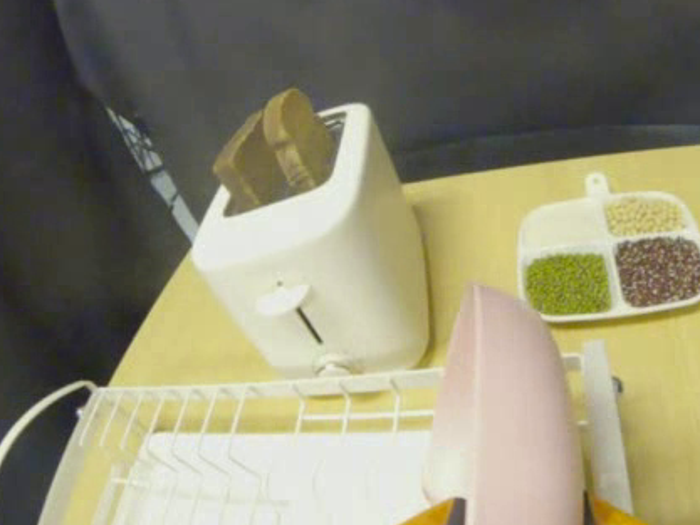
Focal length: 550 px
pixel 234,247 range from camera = 0.347 metres
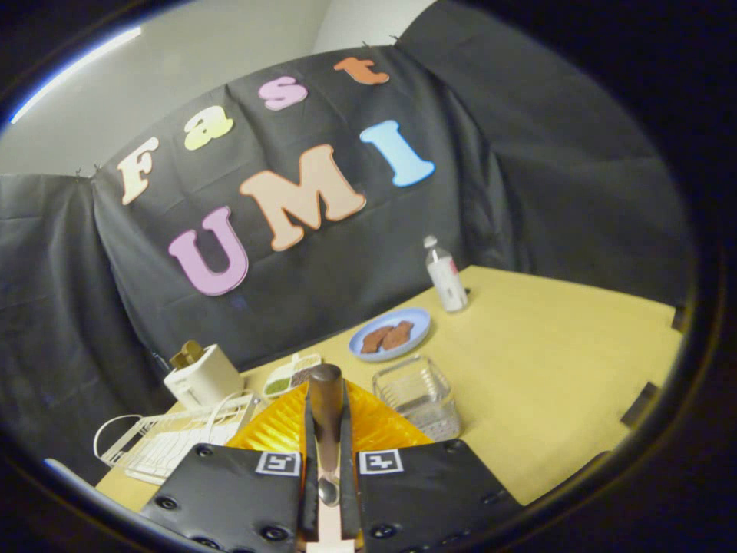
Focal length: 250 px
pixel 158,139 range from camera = 0.654 metres
